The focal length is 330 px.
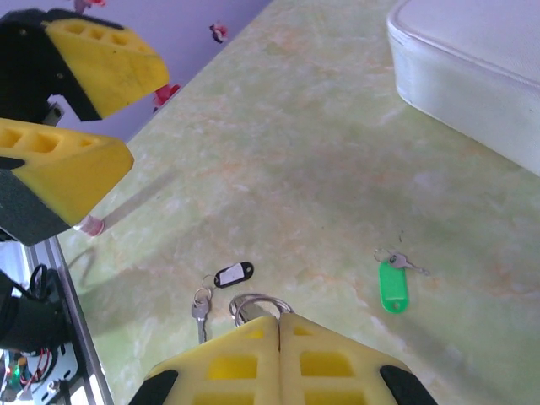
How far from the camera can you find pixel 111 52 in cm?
18.2

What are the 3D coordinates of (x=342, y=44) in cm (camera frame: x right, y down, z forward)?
(10.5, -23.8, 49.1)

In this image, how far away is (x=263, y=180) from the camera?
16.58 inches

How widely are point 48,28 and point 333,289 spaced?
28.8 centimetres

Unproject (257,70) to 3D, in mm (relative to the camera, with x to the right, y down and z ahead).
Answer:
(-24, -222, 549)

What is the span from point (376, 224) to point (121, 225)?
0.373 metres

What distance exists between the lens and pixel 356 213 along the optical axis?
344 millimetres

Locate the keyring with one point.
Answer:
(257, 302)

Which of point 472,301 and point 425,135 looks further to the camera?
point 425,135

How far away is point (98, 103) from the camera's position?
207mm

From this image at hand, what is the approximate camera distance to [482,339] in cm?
24.8

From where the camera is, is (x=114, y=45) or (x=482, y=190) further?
(x=482, y=190)

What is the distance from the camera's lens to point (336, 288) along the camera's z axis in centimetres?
31.4

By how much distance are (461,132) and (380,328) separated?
213 mm

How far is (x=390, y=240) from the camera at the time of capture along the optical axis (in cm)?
31.5

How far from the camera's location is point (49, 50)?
0.596 feet

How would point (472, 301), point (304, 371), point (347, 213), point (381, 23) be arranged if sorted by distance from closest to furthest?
point (304, 371) < point (472, 301) < point (347, 213) < point (381, 23)

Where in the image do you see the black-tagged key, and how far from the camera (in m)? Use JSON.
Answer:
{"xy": [234, 275], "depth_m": 0.364}

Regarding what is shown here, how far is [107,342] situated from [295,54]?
49.2 centimetres
